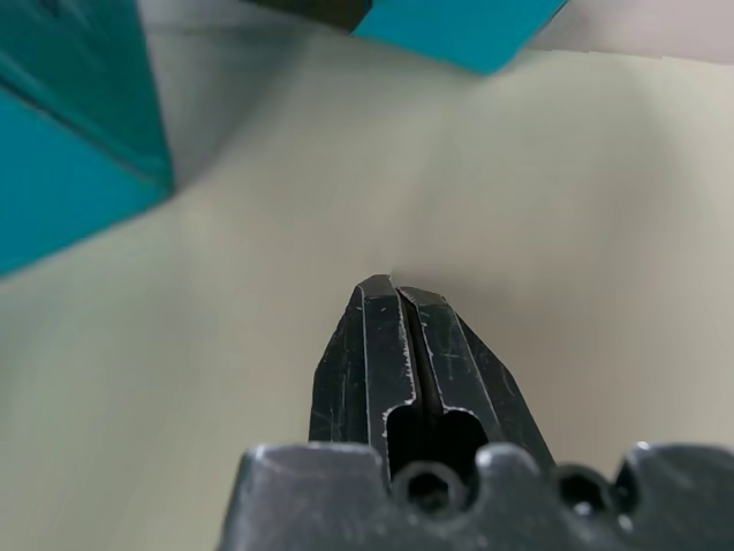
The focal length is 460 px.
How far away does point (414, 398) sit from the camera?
6.0cm

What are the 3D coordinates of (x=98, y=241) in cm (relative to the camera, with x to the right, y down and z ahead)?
(-6.2, -0.8, 10.3)

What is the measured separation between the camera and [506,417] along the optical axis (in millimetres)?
61

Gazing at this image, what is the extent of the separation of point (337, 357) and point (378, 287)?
0.018 meters

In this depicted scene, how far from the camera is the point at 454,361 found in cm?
6.6

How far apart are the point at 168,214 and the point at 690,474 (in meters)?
0.104

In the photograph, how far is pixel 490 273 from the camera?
104 mm

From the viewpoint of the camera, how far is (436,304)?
0.078m

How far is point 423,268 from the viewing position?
0.101 metres

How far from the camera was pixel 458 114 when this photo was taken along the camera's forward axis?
11.4 centimetres

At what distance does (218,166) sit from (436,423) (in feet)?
0.261

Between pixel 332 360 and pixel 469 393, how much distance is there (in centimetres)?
2.1

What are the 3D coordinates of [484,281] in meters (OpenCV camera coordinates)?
(0.027, 0.001, 0.103)

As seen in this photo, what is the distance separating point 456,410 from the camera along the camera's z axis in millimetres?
61

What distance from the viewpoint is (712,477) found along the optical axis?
47 millimetres

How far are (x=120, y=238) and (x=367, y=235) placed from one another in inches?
2.23

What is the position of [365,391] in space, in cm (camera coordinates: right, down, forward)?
(0.0, 1.6, 6.1)
